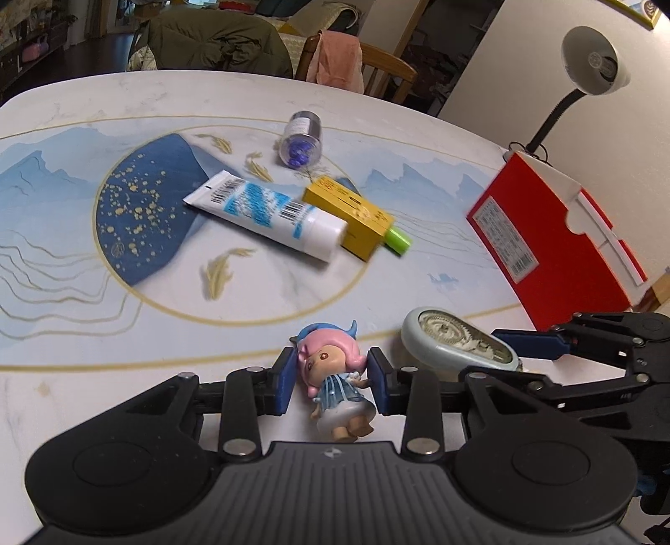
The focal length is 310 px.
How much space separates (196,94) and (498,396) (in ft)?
1.517

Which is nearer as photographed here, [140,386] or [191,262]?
[140,386]

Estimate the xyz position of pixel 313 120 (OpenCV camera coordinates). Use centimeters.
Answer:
(-1.9, -16.9, 30.2)

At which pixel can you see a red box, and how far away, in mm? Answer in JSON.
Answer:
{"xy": [553, 239], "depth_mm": 263}

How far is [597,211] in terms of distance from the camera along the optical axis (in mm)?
394

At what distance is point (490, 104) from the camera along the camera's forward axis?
0.920 meters

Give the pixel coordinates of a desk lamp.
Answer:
(595, 63)

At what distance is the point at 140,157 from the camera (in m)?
0.245

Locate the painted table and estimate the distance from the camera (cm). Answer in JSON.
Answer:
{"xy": [84, 315], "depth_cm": 14.9}

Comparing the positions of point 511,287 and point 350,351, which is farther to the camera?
point 511,287

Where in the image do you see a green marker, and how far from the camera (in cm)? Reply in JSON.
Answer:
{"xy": [398, 241], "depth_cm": 26.8}

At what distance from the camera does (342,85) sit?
99.1 cm

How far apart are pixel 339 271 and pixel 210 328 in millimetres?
107

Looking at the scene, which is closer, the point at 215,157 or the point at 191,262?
the point at 191,262

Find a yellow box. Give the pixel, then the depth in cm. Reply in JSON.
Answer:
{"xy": [352, 214], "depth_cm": 23.7}

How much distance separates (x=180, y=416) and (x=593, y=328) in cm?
22.9

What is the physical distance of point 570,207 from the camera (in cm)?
44.6

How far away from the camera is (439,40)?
11.221 ft

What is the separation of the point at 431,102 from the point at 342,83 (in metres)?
2.631

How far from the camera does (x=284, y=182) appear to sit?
0.285 m

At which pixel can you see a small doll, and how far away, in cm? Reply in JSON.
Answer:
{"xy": [331, 369], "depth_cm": 14.0}

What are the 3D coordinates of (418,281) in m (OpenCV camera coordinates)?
(0.075, 0.002, 0.265)

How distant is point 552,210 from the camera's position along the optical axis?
0.260 m
